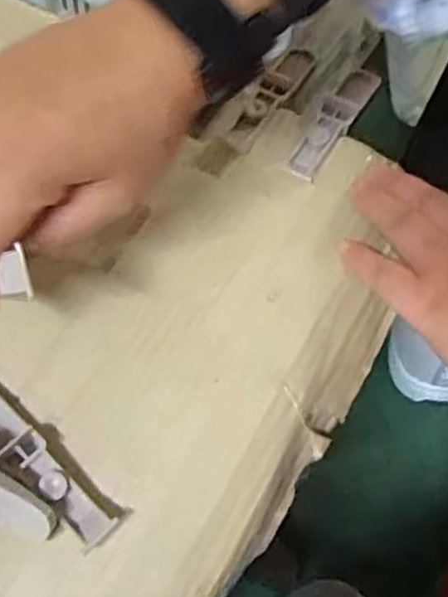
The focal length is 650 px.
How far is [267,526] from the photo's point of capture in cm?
29.4

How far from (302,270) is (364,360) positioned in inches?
2.19

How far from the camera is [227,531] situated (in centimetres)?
28.2

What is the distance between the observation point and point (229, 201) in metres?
0.363

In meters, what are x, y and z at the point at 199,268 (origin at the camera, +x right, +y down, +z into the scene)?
(-0.013, -0.015, 0.341)

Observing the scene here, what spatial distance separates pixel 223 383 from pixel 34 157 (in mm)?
142

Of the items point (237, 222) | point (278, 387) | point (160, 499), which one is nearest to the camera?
point (160, 499)

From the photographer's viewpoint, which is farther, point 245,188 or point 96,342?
point 245,188

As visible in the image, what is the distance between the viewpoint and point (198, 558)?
0.273m

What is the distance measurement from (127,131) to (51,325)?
0.401 ft

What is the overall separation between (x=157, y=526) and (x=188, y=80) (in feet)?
0.596

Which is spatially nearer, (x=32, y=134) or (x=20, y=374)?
(x=32, y=134)

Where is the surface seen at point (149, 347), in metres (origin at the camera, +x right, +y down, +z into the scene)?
(-0.037, 0.024, 0.319)

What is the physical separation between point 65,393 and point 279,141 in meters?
0.189

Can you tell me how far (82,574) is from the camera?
0.870ft

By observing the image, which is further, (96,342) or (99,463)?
(96,342)

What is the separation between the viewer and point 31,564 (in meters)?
0.266

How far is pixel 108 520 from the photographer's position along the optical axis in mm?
265

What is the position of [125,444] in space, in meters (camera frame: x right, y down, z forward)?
(-0.045, 0.067, 0.296)

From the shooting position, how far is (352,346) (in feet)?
1.097

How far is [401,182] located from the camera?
354 mm

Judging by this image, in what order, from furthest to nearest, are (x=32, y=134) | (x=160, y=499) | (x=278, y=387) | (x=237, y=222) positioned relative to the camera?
1. (x=237, y=222)
2. (x=278, y=387)
3. (x=160, y=499)
4. (x=32, y=134)

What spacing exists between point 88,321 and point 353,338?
0.439 ft
